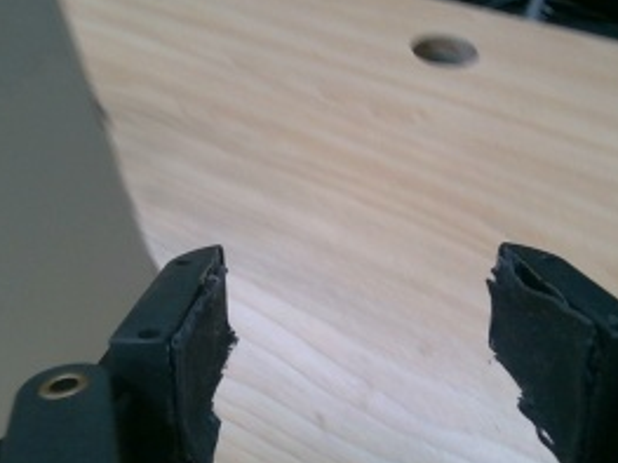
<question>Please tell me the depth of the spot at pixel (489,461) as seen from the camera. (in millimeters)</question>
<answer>179mm</answer>
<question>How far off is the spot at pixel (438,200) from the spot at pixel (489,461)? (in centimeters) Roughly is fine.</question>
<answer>14cm</answer>
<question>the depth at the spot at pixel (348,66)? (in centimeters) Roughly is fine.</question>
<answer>37cm</answer>
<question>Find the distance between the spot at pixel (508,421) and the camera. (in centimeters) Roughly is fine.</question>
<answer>19cm</answer>
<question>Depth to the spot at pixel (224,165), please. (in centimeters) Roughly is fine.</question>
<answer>29cm</answer>
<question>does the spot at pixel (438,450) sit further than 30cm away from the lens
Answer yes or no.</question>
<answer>No</answer>
